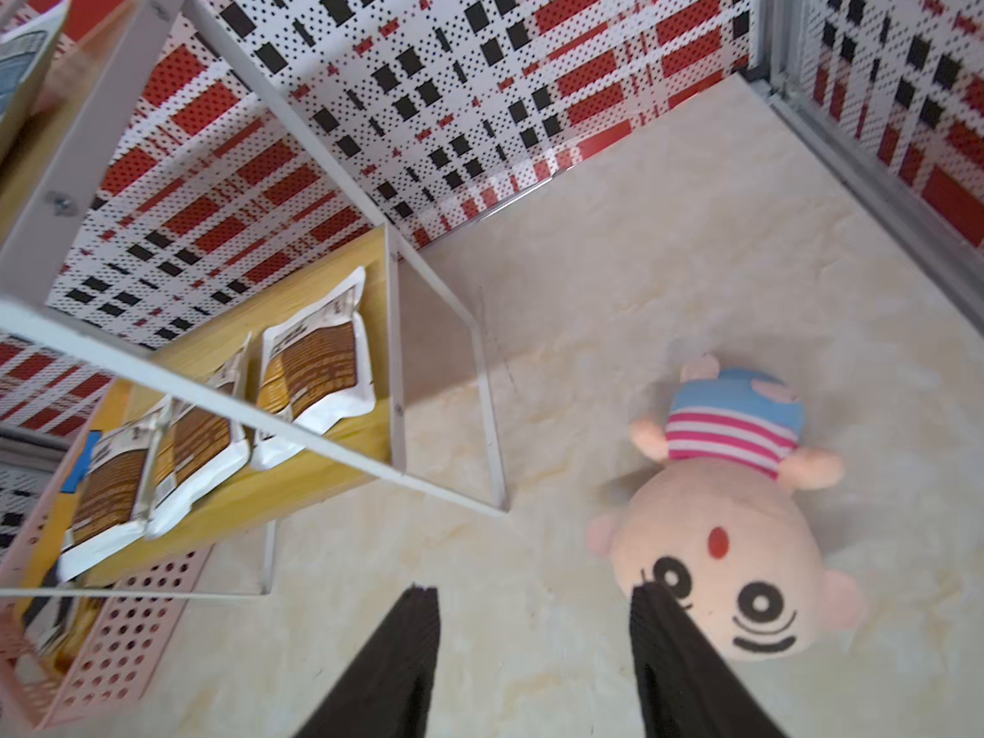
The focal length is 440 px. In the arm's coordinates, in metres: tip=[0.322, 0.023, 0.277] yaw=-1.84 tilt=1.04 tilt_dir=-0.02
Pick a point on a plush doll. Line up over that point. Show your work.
Plush doll: at (724, 555)
Spot straight below the gripper: (676, 638)
Gap right in the image ≈ 0.042 m
Gap up in the image ≈ 0.036 m
Image right, in the arm's axes = (cos(yaw), sin(yaw)) = (cos(-1.84), sin(-1.84)) = (-0.266, -0.964)
Image up, in the arm's axes = (-sin(yaw), cos(yaw)) = (0.964, -0.266)
Move = gap right · image right + gap up · image up = 0.042 · (-0.266, -0.964) + 0.036 · (0.964, -0.266) = (0.024, -0.050) m
New position = tip + move = (0.322, 0.023) + (0.024, -0.050) = (0.346, -0.027) m
Length of the move = √(0.024² + (-0.050)²) = 0.055 m
Lined up before moving (within 0.02 m)? 0.055 ≥ 0.02, so no
